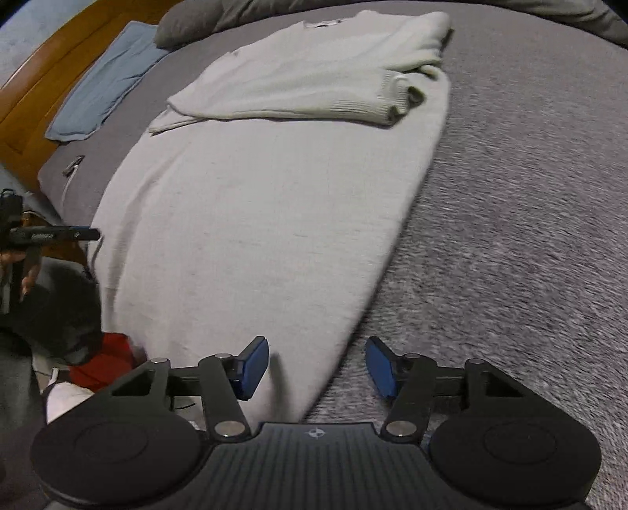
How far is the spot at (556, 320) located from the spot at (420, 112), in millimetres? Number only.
209

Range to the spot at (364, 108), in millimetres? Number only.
241

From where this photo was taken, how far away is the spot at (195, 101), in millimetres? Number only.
433

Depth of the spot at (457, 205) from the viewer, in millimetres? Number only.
178

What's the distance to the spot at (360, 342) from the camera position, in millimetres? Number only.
165

